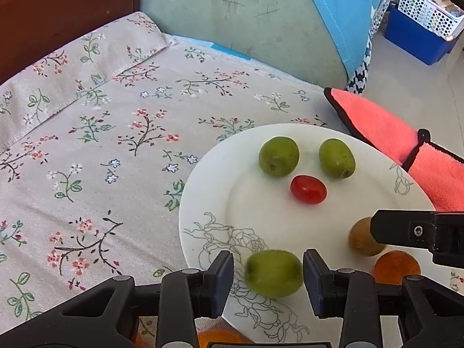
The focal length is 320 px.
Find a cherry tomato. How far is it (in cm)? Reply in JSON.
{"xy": [308, 189], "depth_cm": 22.9}
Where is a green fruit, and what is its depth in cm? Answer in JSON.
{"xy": [274, 273], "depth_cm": 15.5}
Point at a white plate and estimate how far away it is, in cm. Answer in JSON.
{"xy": [262, 224], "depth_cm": 21.7}
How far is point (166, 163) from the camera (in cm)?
23.9
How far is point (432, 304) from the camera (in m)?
0.083
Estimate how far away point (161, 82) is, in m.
0.314
